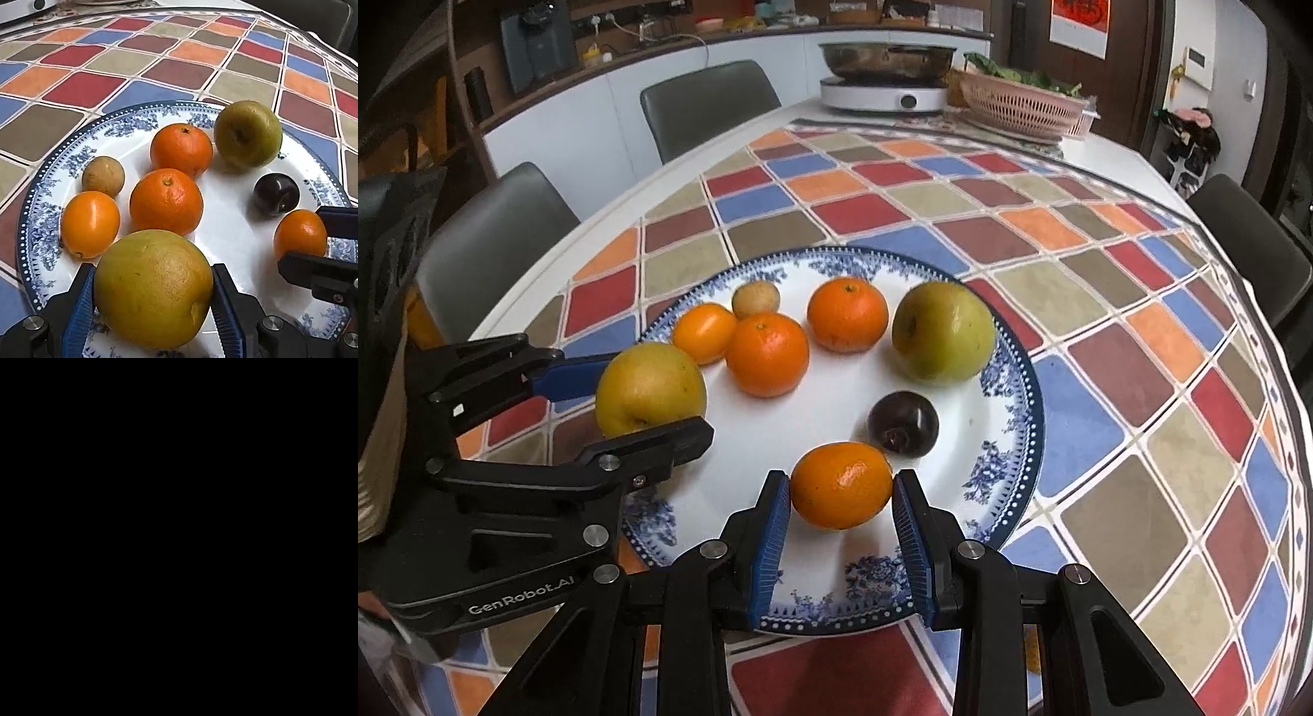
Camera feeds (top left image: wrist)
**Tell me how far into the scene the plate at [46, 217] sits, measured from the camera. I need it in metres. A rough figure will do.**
Somewhere near 0.16 m.

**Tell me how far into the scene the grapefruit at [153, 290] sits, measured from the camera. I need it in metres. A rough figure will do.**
Somewhere near 0.09 m.

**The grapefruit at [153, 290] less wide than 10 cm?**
yep

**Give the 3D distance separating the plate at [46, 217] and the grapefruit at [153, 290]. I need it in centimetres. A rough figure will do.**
Somewhere around 10 cm.

